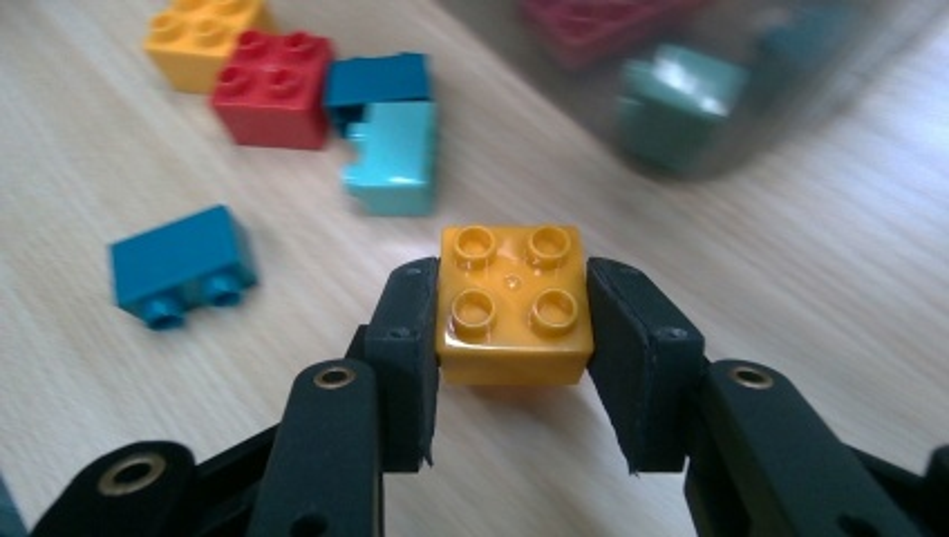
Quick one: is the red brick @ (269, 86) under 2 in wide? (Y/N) Y.
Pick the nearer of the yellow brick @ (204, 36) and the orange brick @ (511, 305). The orange brick.
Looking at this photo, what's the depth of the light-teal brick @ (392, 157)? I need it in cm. Approx. 13.6 cm.
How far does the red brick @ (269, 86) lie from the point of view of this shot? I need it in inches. Approx. 5.6 in.
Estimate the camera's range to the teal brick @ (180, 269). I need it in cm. Approx. 12.3 cm.
